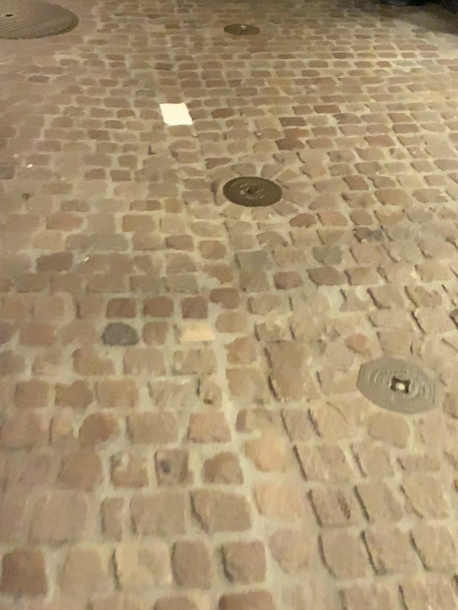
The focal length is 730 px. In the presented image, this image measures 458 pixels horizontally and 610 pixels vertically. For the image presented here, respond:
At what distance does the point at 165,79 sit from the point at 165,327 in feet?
5.68

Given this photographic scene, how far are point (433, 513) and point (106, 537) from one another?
0.65m

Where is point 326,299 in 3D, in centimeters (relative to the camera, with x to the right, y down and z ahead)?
(27, -2, 204)

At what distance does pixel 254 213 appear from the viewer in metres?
2.38

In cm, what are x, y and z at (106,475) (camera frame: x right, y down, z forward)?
(-25, 35, 150)

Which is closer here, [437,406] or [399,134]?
[437,406]

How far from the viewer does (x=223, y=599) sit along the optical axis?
133cm

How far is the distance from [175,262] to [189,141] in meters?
0.81

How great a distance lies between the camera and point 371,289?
2.09 meters

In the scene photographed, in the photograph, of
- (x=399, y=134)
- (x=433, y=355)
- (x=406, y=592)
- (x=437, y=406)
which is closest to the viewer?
(x=406, y=592)

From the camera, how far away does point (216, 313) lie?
196 centimetres

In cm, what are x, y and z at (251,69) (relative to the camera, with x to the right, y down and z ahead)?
(11, -113, 342)

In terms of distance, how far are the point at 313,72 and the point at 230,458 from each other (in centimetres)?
237

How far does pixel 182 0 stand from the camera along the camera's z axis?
434 cm

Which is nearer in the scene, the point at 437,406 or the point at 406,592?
the point at 406,592

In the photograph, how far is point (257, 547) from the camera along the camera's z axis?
141cm

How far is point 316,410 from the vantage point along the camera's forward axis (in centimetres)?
172

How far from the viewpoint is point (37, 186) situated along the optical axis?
2.38 meters

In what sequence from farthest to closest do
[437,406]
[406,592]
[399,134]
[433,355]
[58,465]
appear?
[399,134] → [433,355] → [437,406] → [58,465] → [406,592]

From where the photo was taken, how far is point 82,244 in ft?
7.03

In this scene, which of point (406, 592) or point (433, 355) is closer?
point (406, 592)

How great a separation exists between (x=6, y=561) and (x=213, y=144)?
5.96ft

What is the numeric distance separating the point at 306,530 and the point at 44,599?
502 millimetres
